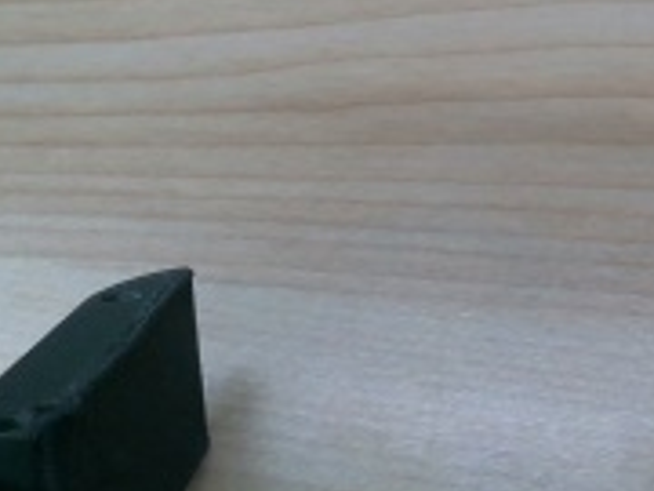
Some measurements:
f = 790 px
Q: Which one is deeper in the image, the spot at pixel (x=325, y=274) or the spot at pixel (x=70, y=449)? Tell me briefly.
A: The spot at pixel (x=325, y=274), it's more distant.
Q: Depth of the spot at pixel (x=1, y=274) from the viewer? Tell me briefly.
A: Roughly 123 mm from the viewpoint.
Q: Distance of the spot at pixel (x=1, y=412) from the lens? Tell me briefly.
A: 66 mm from the camera.
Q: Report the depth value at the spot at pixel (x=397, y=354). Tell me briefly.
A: Roughly 109 mm.
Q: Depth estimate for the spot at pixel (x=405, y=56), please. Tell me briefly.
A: The spot at pixel (x=405, y=56) sits about 136 mm away.
